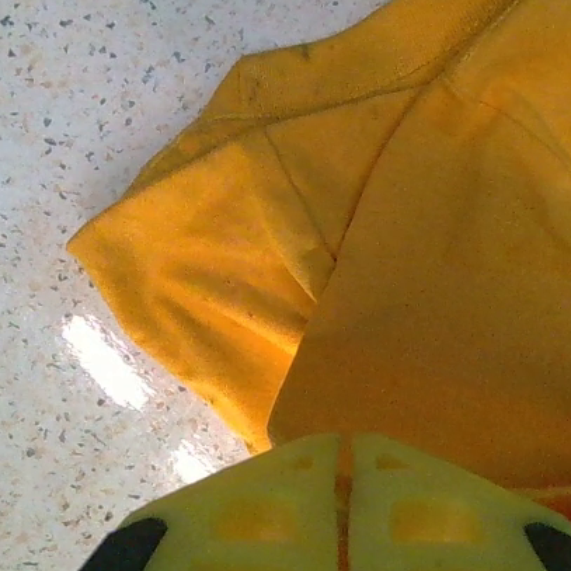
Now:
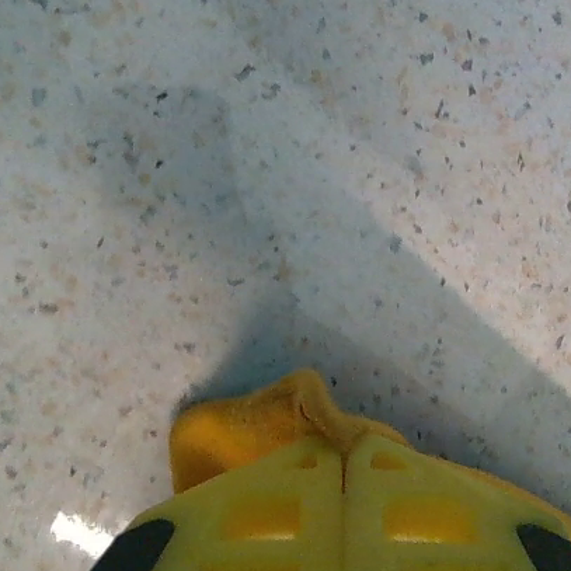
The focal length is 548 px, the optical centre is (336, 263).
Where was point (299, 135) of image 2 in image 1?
out of view
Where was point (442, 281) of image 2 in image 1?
out of view
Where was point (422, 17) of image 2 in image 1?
out of view
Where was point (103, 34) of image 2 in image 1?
out of view
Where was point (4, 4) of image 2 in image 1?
out of view
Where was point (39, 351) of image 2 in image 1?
out of view
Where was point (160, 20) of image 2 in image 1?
out of view
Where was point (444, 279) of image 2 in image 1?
out of view
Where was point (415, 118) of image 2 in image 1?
out of view
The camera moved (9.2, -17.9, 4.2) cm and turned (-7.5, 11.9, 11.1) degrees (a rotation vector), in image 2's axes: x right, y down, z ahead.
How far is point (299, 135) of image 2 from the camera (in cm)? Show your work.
Match in image 1: out of view, so can't triangulate
Estimated depth ~ 12.1 cm
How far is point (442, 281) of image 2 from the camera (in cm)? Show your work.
Match in image 1: out of view, so can't triangulate
Estimated depth ~ 13.9 cm
